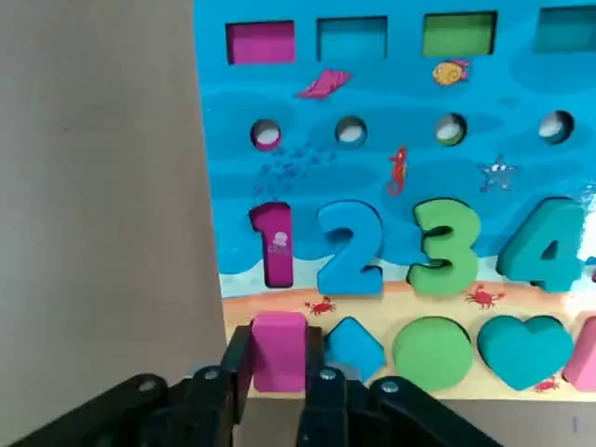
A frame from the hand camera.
What's the z-distance of pixel (27, 155) from the camera?
[A] 253mm [B] 152mm
[B] 152mm

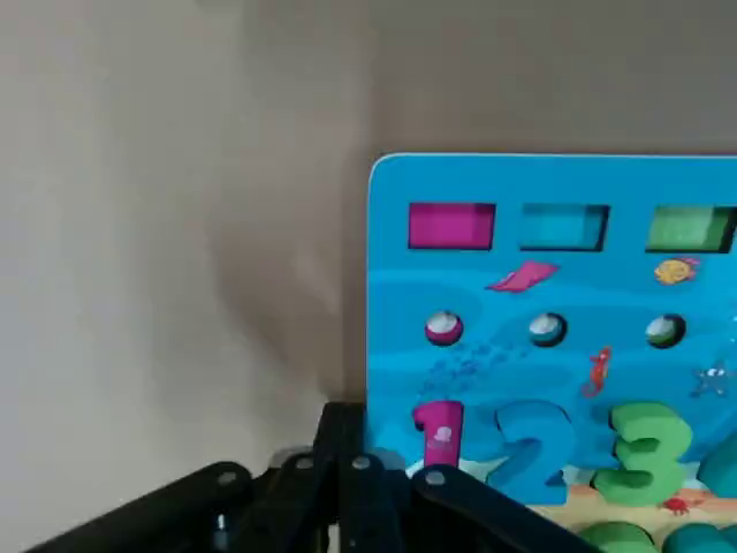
What's the z-distance of pixel (288, 184) from the camera?
[A] 210mm [B] 132mm
[B] 132mm

